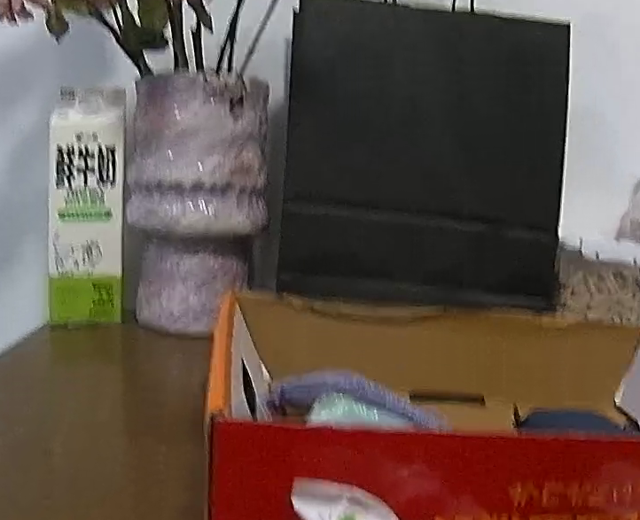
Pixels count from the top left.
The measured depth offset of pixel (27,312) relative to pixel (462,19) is 14.5cm.
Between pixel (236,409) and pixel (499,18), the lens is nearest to pixel (236,409).
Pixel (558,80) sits 57.5cm from the camera.
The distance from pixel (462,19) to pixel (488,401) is 34.8cm.
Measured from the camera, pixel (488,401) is 48.5cm away.
